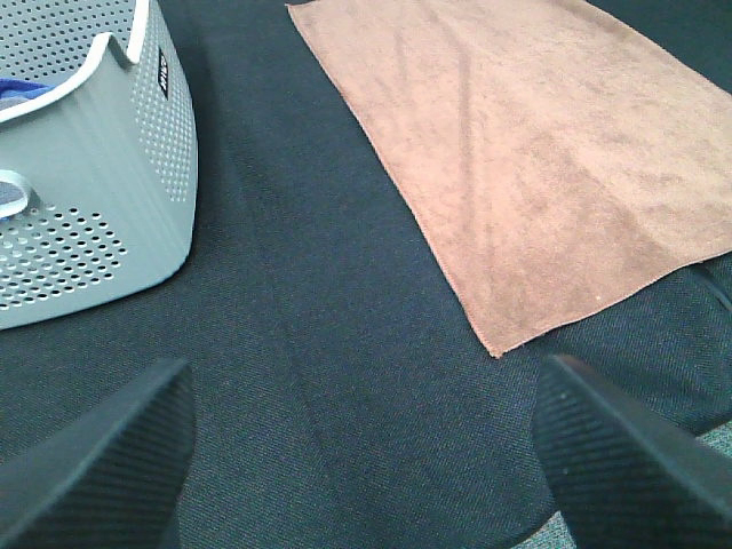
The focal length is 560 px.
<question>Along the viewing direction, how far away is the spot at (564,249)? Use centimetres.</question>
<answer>roughly 43.9 cm</answer>
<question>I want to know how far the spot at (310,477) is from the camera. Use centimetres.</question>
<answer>roughly 35.4 cm</answer>
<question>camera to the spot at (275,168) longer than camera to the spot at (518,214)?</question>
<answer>yep</answer>
